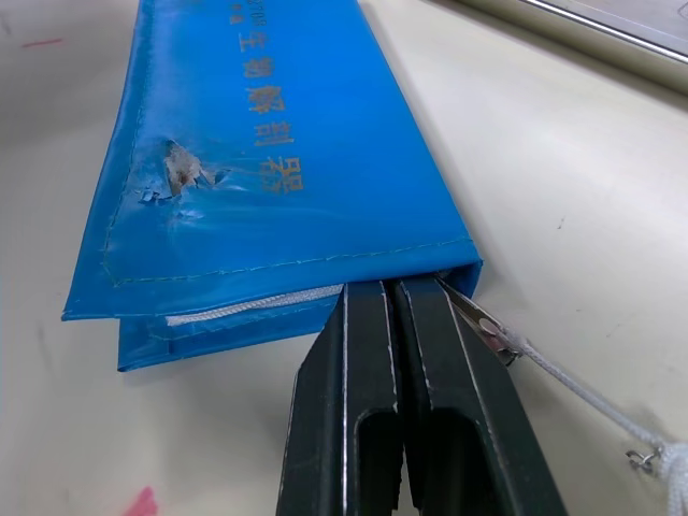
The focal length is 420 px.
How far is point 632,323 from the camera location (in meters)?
0.097

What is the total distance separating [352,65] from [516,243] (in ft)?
0.269

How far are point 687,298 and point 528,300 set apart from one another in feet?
0.128

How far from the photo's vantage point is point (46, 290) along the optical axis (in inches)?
4.23

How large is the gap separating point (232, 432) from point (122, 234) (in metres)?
0.051

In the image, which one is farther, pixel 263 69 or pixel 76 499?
pixel 263 69

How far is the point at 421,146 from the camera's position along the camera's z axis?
0.117 meters

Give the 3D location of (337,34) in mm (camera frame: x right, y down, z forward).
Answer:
(-3, -83, 157)

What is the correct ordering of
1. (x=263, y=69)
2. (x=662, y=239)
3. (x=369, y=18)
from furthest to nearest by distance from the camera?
(x=369, y=18)
(x=263, y=69)
(x=662, y=239)

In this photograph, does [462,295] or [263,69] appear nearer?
[462,295]

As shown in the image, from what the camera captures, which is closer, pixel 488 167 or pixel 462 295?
pixel 462 295

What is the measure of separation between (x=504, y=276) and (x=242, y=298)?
0.063 m

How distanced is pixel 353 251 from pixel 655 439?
0.071 m

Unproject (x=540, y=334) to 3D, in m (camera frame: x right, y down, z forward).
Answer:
(0.045, 0.018, 0.096)

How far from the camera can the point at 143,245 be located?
95 mm

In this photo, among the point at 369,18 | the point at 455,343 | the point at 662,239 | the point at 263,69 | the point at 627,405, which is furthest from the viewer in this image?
the point at 369,18

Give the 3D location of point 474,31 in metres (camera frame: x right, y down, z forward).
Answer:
(0.056, -0.096, 0.179)

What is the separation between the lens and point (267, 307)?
0.307 feet

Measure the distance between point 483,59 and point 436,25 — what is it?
0.033 meters

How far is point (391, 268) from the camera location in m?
0.087

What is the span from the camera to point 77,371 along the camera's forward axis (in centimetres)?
9.5

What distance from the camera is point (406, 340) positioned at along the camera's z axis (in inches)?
2.79

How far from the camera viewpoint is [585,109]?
0.473 feet
